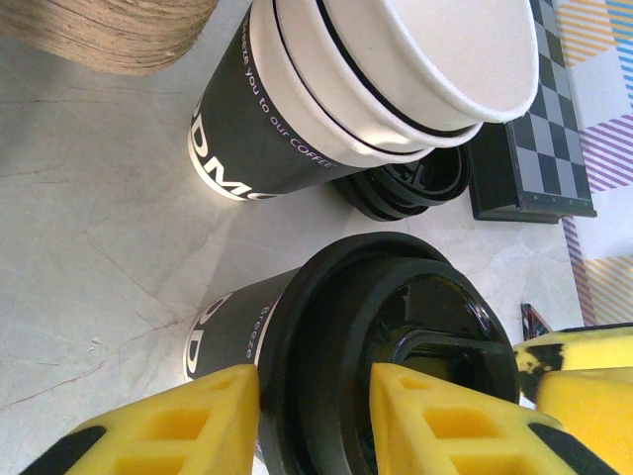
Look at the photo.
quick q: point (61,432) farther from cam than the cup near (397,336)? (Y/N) Y
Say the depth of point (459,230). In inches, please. about 13.5 inches
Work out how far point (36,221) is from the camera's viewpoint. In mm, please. about 161 millimeters
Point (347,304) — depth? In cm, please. about 9.8 centimeters
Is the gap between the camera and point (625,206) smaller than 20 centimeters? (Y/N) N
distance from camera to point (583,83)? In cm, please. about 51.8 centimeters
